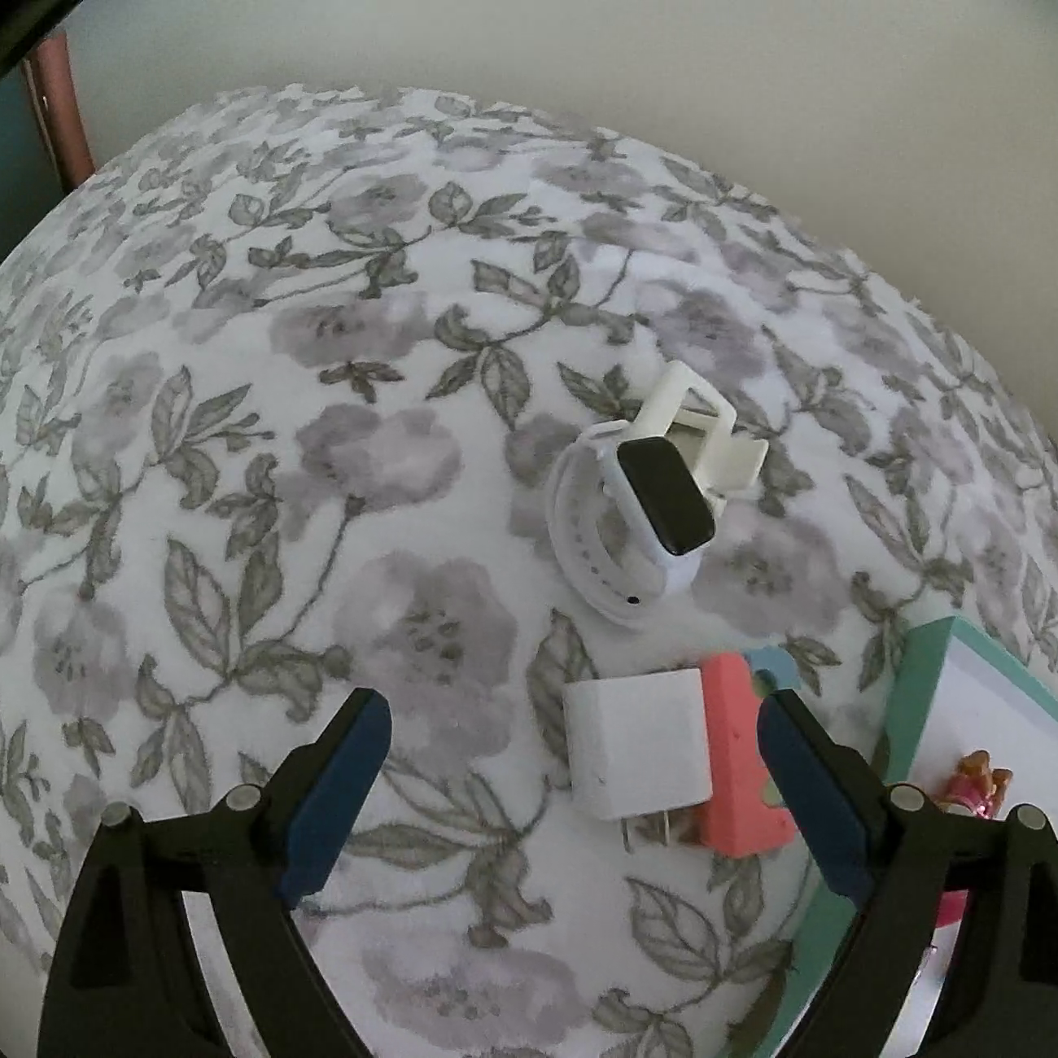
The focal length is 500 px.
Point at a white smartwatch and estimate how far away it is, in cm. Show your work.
Pixel: (661, 475)
Endpoints: (587, 429), (704, 549)
Size in the image = √((704 − 587)² + (549 − 429)²) = 168 px
True size ≈ 5.0 cm
Distance = focal length × true size ÷ size in the image = 500 × 5.0 ÷ 168 = 14.9 cm
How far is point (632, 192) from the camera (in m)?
0.261
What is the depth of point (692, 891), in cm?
14.8
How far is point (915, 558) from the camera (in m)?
0.204
